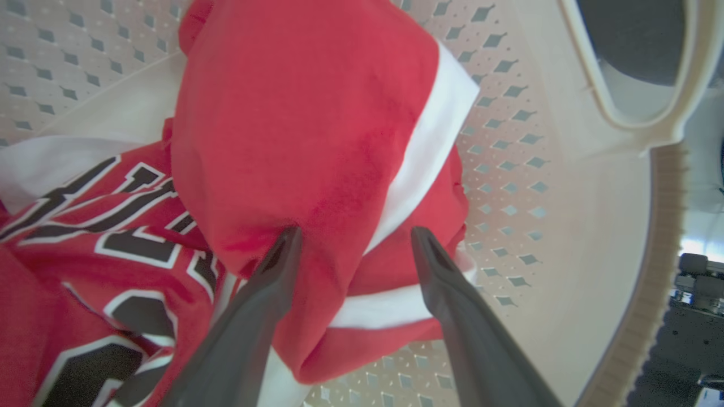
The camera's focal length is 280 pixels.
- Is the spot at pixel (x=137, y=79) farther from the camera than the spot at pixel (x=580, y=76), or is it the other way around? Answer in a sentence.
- Given the spot at pixel (x=137, y=79) and the spot at pixel (x=580, y=76), the farther one from the lens is the spot at pixel (x=137, y=79).
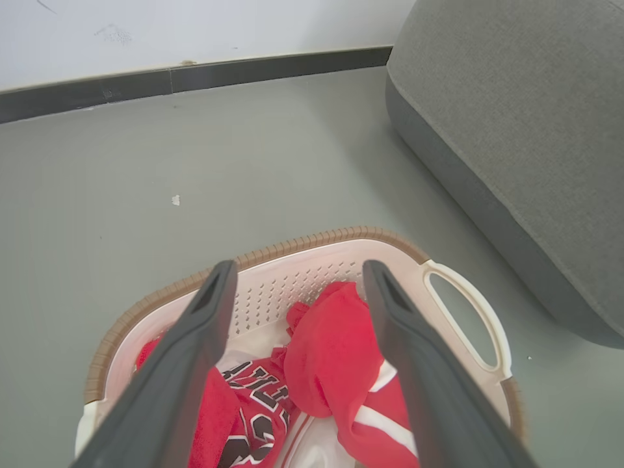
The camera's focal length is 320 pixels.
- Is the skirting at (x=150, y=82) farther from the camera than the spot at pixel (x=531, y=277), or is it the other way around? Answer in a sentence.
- Given the skirting at (x=150, y=82) and the spot at pixel (x=531, y=277), the farther one from the lens is the skirting at (x=150, y=82).
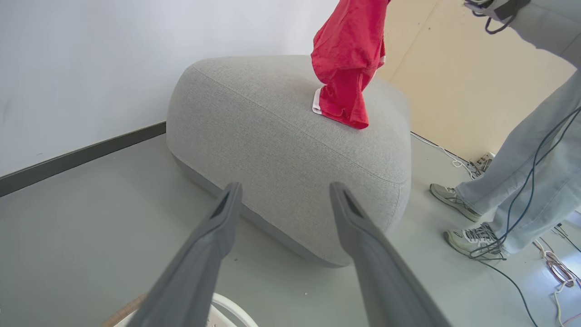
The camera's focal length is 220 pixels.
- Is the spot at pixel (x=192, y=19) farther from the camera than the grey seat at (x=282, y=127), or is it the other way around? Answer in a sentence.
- Given the spot at pixel (x=192, y=19) and the grey seat at (x=282, y=127), the farther one from the lens is the spot at pixel (x=192, y=19).
